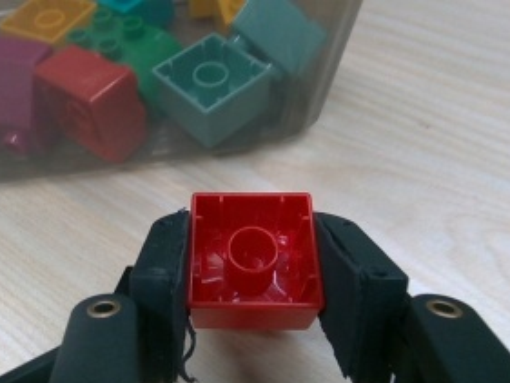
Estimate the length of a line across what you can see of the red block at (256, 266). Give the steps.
Actual span ~ 2.9 cm
Edges: (256, 195), (256, 327)
Span in pixels = 327 - 195 = 132 px
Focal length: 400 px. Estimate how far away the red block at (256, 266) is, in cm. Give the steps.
Distance from the camera = focal length * actual span / span in pixels = 400 * 2.9 / 132 = 8.8 cm
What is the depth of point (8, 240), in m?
0.144
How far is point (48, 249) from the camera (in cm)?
14.1
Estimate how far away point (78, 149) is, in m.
0.147
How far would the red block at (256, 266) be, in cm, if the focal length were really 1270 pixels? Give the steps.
Distance from the camera = focal length * actual span / span in pixels = 1270 * 2.9 / 132 = 27.9 cm
